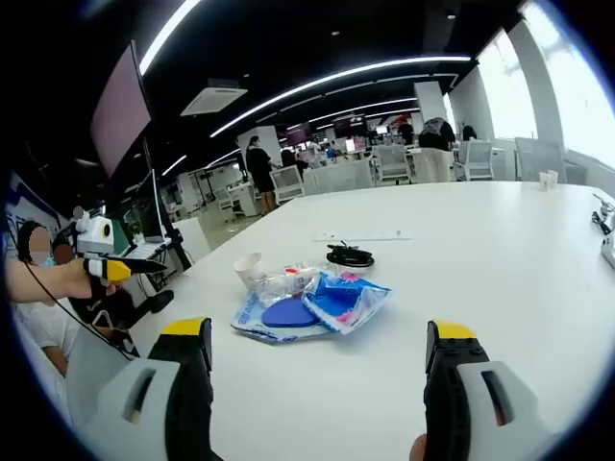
Question: Report the depth value at the point at (448, 86). [metres]
Answer: 3.65 m

Question: distance camera the point at (425, 83)
[metres]
Answer: 3.67 m

Question: Give the range difference of the point at (356, 105) relative to the point at (286, 193). [metres]
Answer: 1.68 m

